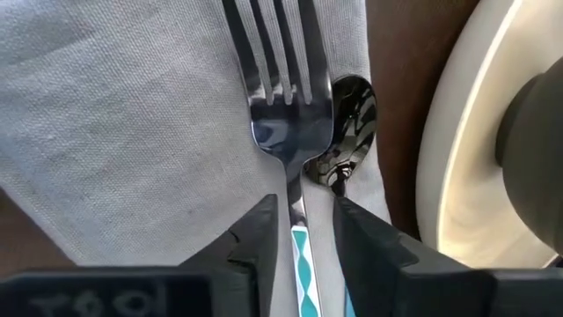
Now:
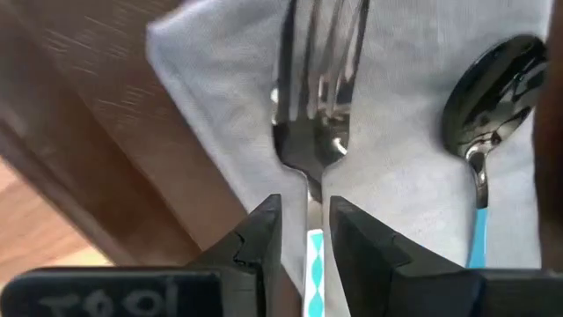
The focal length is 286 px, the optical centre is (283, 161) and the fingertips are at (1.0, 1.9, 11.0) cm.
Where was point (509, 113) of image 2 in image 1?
[354, 144]
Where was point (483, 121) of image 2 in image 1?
[335, 152]
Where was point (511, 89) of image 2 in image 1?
[352, 125]
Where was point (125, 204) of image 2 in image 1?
out of view
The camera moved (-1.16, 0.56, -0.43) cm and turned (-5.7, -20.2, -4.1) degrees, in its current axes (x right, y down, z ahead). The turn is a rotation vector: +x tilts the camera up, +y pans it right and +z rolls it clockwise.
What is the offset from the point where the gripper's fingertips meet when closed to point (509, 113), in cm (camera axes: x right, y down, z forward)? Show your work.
Same point in image 1: (354, 144)
Lens distortion: small, but the point shifts too little to triangulate reliably
Estimated depth ≈ 10.2 cm
Right of the camera = (x - centre x) × depth / focal length = (509 - 283) × 10.2 / 286 = 8.1 cm
Down from the camera = (y - centre y) × depth / focal length = (113 - 161) × 10.2 / 286 = -1.7 cm
Offset = (right, down, depth) - fingertips = (8.1, -1.7, 10.2) - (1.0, 1.9, 11.0) = (7.1, -3.6, -0.8) cm
If I closed now, would that point be between the fingertips? no
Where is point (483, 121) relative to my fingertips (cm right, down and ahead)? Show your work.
Same point in image 1: (335, 152)
Lens distortion: small, but the point shifts too little to triangulate reliably
Estimated depth ≈ 10.4 cm
Right of the camera = (x - centre x) × depth / focal length = (483 - 283) × 10.4 / 286 = 7.3 cm
Down from the camera = (y - centre y) × depth / focal length = (121 - 161) × 10.4 / 286 = -1.5 cm
Offset = (right, down, depth) - fingertips = (7.3, -1.5, 10.4) - (1.0, 1.9, 11.0) = (6.3, -3.4, -0.6) cm
If I closed now, would that point be between the fingertips? no
